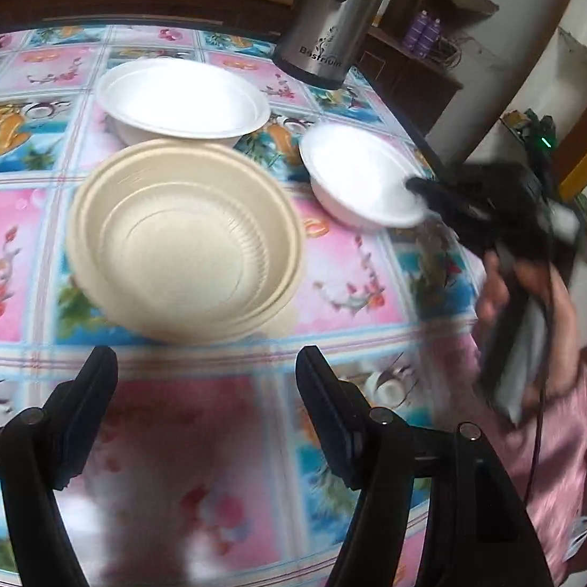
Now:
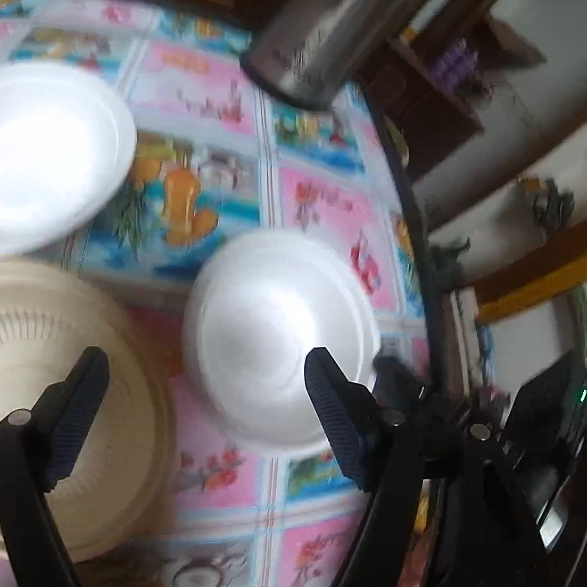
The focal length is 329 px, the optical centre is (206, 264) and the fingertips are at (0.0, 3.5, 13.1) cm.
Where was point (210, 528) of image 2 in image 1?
[382, 340]
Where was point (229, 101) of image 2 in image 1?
[280, 85]
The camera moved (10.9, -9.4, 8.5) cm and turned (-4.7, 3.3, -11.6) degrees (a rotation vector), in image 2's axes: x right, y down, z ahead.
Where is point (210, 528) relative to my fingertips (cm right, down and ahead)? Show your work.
Same point in image 1: (382, 340)
Lens distortion: too large to triangulate
Depth ≈ 15.1 cm
Right of the camera ≈ 0.2 cm
Down from the camera ≈ 15.9 cm
Offset = (right, down, depth) - fingertips = (0.2, 15.9, 15.1) - (0.0, 3.5, 13.1) = (0.2, 12.4, 2.0) cm
Between the fingers? no
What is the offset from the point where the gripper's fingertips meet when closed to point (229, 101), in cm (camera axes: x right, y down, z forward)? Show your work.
Same point in image 1: (280, 85)
Lens distortion: too large to triangulate
Depth ≈ 30.0 cm
Right of the camera ≈ 2.3 cm
Down from the camera ≈ -16.4 cm
Offset = (right, down, depth) - fingertips = (2.3, -16.4, 30.0) - (0.0, 3.5, 13.1) = (2.3, -19.9, 16.9) cm
Between the fingers? no
